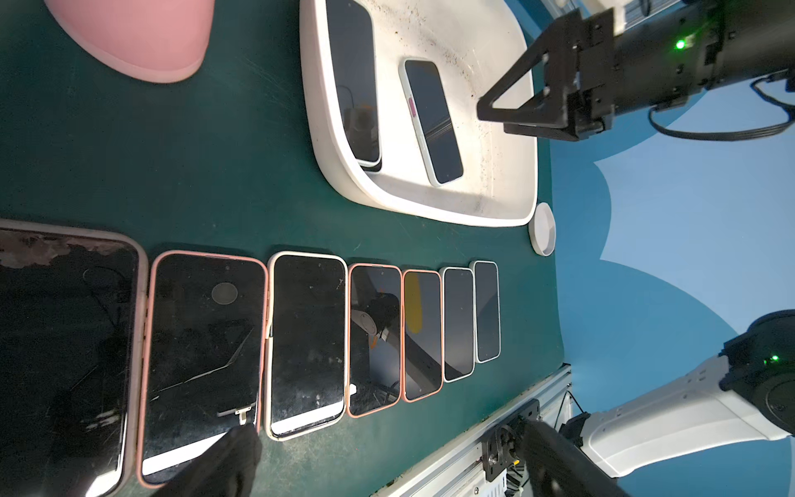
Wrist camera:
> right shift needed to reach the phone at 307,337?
no
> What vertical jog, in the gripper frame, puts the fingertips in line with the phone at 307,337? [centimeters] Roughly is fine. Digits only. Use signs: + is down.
8
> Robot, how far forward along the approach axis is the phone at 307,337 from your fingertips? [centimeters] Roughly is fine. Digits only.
14
